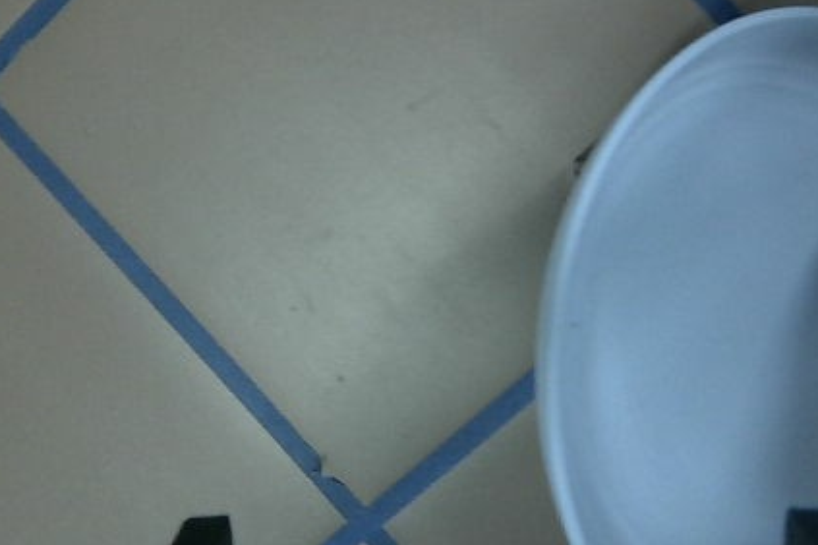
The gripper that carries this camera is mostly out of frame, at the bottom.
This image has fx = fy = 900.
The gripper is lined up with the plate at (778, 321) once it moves 10.6 cm to the right and 0.2 cm up.
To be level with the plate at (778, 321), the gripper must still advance 15.2 cm.
